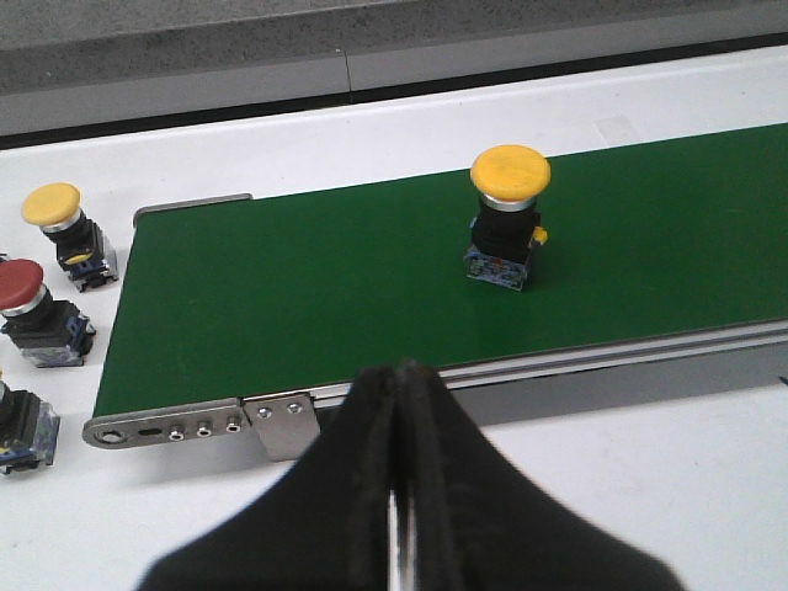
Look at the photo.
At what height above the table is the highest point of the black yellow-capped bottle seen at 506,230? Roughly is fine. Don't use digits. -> one hundred forty-one millimetres
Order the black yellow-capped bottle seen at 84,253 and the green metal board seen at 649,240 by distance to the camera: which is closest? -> the green metal board
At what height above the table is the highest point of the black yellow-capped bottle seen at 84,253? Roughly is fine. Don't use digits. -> seventy-four millimetres
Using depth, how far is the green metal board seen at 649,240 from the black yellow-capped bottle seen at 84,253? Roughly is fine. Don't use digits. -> three hundred seventy-one millimetres
